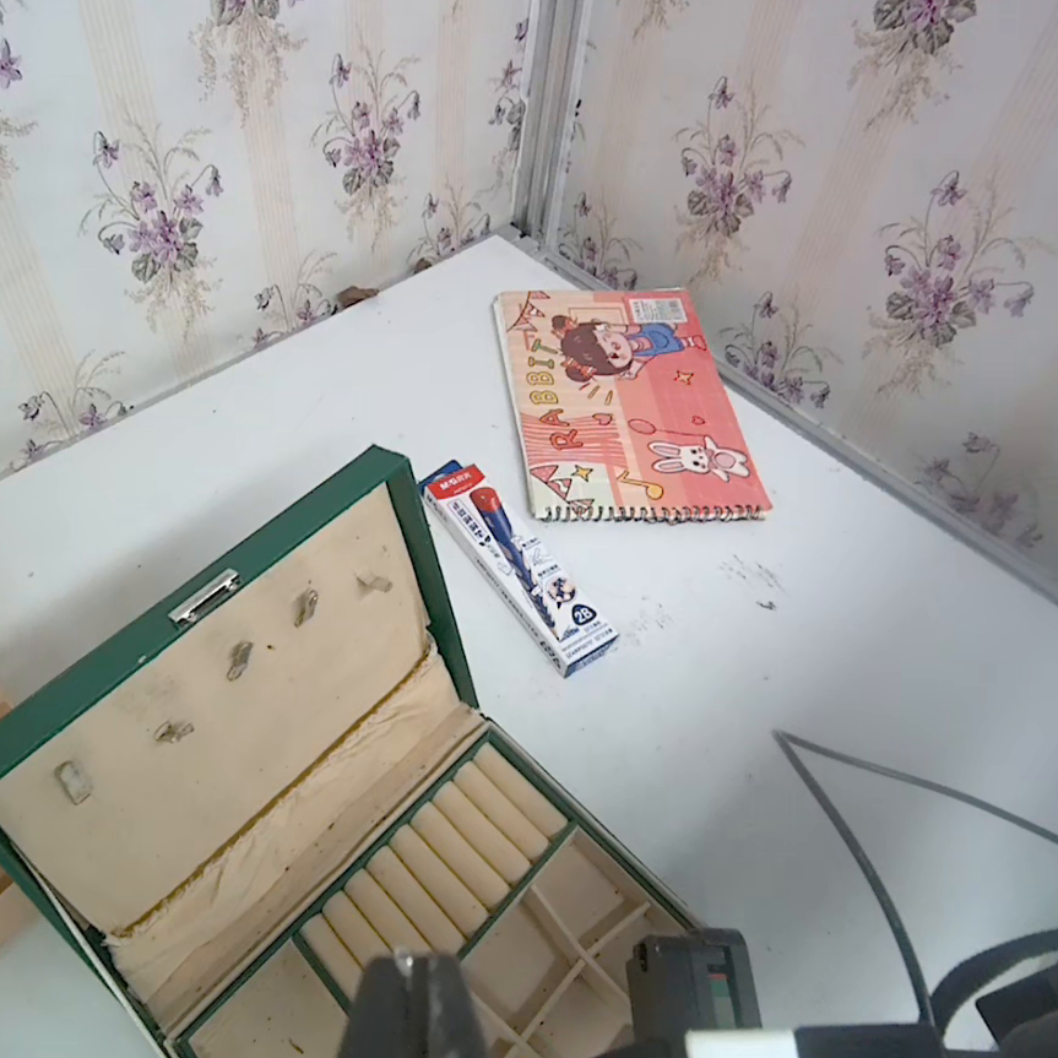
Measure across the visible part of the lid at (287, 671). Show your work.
Physical size ~ 22.7 cm
Edges: (23, 860), (437, 564)
Size in the image = sqrt((437 - 23)**2 + (860 - 564)**2) = 509 px
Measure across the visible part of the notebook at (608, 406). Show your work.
Physical size ~ 19.3 cm
Edges: (514, 410), (729, 401)
Size in the image = sqrt((729 - 514)**2 + (410 - 401)**2) = 215 px
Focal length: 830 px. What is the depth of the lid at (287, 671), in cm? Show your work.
Distance = focal length * physical size / size in the image = 830 * 22.7 / 509 = 37.0 cm
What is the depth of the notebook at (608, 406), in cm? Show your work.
Distance = focal length * physical size / size in the image = 830 * 19.3 / 215 = 74.5 cm
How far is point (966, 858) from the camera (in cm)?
50.0
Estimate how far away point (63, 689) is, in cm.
32.6
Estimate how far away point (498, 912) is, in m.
0.42
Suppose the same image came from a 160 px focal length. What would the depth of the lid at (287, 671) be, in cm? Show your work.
Distance = focal length * physical size / size in the image = 160 * 22.7 / 509 = 7.1 cm
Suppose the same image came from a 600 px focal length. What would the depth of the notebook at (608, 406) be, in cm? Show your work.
Distance = focal length * physical size / size in the image = 600 * 19.3 / 215 = 53.9 cm
